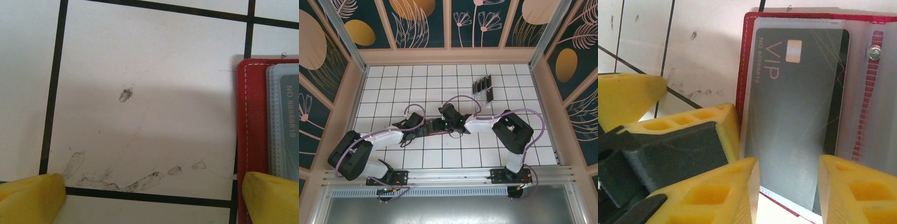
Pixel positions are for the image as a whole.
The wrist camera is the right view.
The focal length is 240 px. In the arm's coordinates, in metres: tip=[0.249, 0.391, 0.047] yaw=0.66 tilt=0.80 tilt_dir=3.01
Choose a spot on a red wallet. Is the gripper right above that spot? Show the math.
Red wallet: pixel (747, 59)
Spot straight below the gripper: (817, 156)
Offset right in the image ≈ -0.048 m
Offset up in the image ≈ 0.051 m
Image right, in the arm's axes = (cos(yaw), sin(yaw)) = (cos(0.66), sin(0.66)) = (0.790, 0.613)
Image up, in the arm's axes = (-sin(yaw), cos(yaw)) = (-0.613, 0.790)
Move = offset right × image right + offset up × image up = -0.048 × (0.790, 0.613) + 0.051 × (-0.613, 0.790) = (-0.069, 0.011) m
Target = tip + move = (0.249, 0.391) + (-0.069, 0.011) = (0.180, 0.402) m
Length of the move = √((-0.069)² + 0.011²) = 0.070 m
Lined up (within 0.02 m)? 0.070 ≥ 0.02, so no
